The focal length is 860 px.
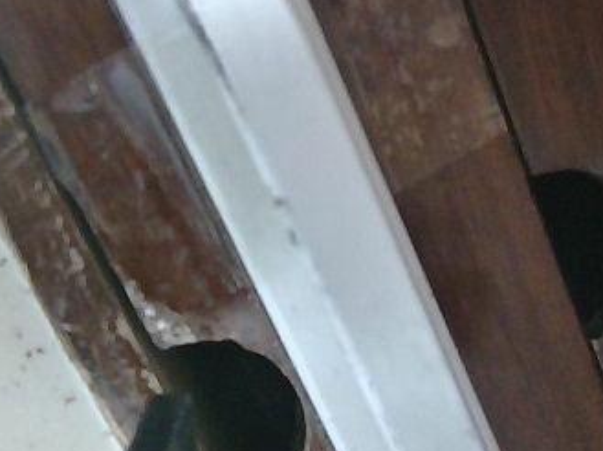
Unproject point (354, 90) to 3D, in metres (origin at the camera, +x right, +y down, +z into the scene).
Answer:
(0.010, -0.024, 0.155)

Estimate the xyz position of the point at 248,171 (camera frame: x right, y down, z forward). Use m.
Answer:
(-0.009, -0.009, 0.144)

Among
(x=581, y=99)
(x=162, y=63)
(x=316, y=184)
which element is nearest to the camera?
(x=316, y=184)

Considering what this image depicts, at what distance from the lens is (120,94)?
14.7cm

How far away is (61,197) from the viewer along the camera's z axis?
0.490 feet

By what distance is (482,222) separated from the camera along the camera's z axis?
16.5 centimetres

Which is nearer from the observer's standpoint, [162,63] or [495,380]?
[162,63]

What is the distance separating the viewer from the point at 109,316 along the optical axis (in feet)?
0.508

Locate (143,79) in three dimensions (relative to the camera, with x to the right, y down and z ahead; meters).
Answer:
(-0.027, -0.025, 0.146)

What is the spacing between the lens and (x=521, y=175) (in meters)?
0.165

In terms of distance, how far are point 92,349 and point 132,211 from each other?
26 millimetres

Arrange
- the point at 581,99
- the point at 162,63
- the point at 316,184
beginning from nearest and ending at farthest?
1. the point at 316,184
2. the point at 162,63
3. the point at 581,99

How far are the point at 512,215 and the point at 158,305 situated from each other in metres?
0.070

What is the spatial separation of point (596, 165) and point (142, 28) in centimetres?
9.2

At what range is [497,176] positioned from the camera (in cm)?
16.4

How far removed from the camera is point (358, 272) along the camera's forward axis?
126 millimetres

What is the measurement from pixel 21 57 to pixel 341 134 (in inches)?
2.29

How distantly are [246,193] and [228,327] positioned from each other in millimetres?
28

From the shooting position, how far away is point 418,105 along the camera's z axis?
6.21 inches

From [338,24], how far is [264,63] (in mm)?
39

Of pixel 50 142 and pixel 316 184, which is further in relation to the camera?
pixel 50 142

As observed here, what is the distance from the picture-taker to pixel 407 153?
15.9 cm
